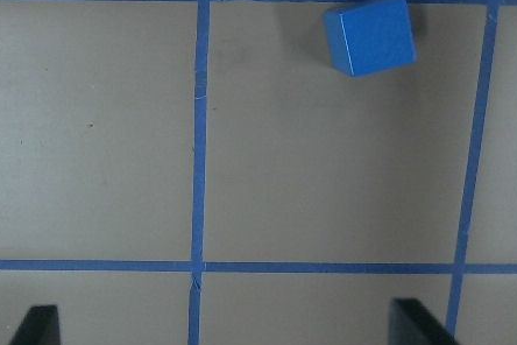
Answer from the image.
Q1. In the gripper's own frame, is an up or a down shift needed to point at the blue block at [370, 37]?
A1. up

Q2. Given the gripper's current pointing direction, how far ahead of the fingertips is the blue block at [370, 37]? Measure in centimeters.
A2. 24.9 cm

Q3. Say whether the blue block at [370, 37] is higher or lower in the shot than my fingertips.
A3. higher

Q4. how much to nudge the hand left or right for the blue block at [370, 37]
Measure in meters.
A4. right: 0.127 m

